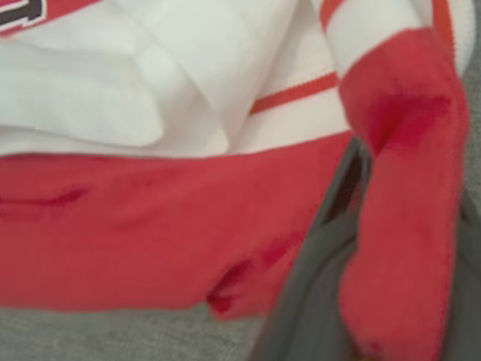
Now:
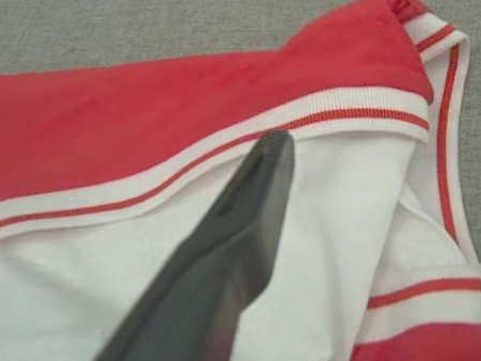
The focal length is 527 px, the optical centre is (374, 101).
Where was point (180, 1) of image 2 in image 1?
hidden
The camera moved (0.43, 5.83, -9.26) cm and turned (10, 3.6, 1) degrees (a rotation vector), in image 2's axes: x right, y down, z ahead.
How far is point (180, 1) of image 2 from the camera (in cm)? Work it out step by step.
Same point in image 1: hidden, so can't triangulate
Depth ≈ 25.6 cm
